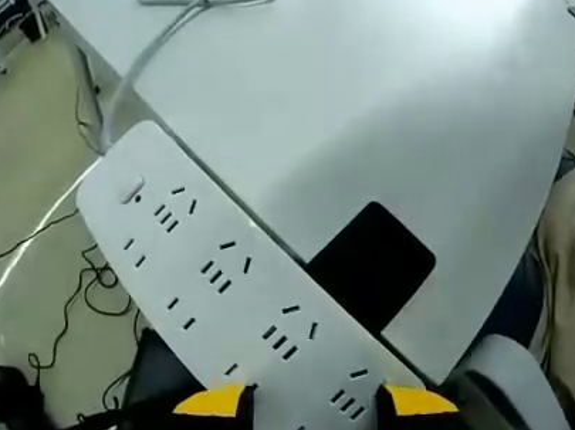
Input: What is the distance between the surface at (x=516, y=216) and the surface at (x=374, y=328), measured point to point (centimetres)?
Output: approximately 13 centimetres
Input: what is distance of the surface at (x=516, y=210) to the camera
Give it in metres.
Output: approximately 0.16 metres
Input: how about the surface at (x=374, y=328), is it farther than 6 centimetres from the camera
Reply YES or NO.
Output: YES
